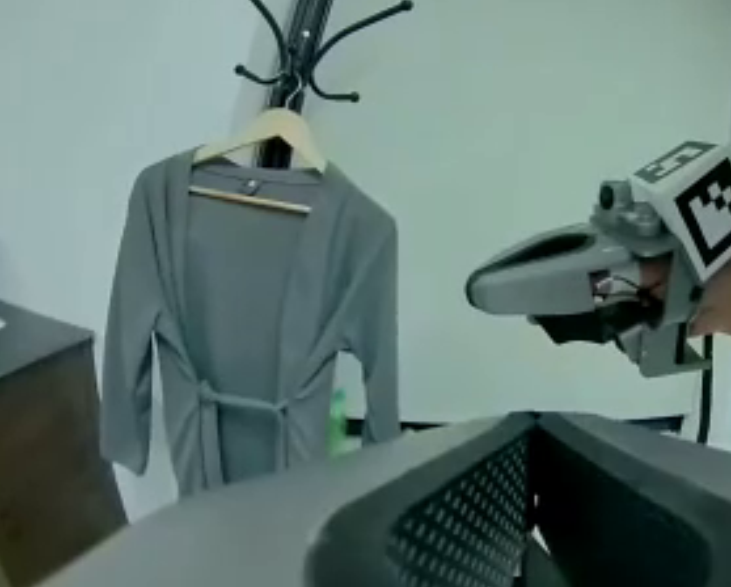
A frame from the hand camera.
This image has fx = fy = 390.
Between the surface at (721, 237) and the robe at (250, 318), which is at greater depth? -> the robe at (250, 318)
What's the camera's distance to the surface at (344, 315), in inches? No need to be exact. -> 26 inches
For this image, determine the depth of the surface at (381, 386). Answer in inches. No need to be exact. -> 27 inches
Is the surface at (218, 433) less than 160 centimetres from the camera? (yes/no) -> yes
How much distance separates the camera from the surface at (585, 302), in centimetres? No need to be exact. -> 21 centimetres
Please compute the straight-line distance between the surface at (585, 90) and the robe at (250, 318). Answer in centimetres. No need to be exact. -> 104 centimetres
